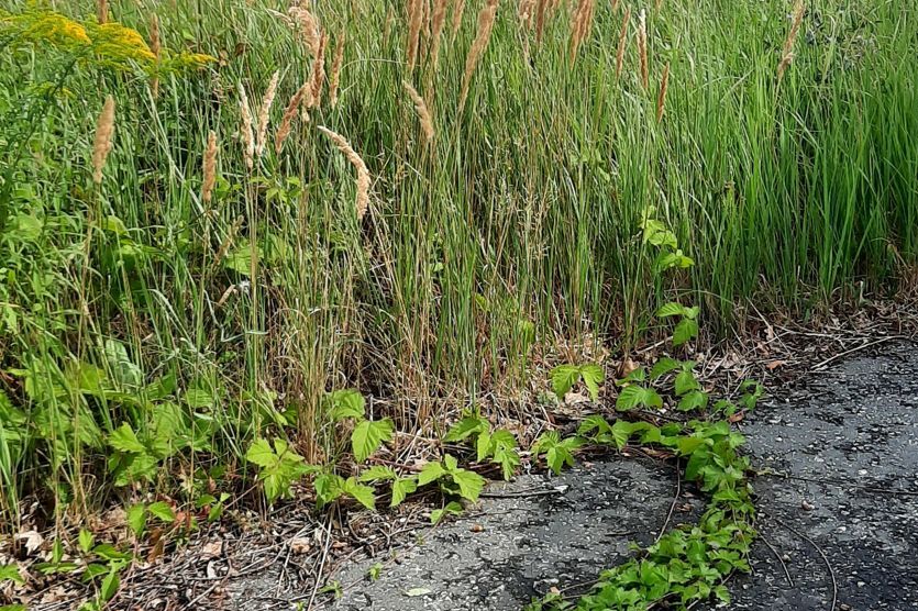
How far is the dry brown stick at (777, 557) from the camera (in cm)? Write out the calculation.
Edge pixels: (759, 531), (794, 585)
Physical size ~ 16.3 cm
Size in pixels = sqrt((794 - 759)**2 + (585 - 531)**2) = 64 px
Focal length ~ 1000 px
Depth = focal length * physical size / size in pixels = 1000 * 16.3 / 64 = 254.7 cm
